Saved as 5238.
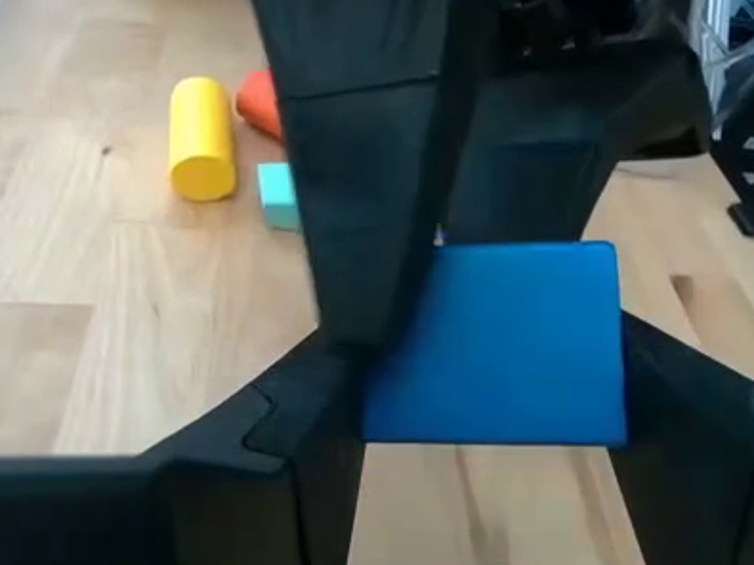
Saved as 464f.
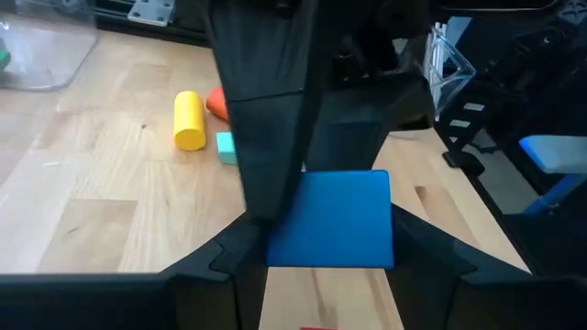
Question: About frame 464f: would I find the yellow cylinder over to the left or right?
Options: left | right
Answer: left

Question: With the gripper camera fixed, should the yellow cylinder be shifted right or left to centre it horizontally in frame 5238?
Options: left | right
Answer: right

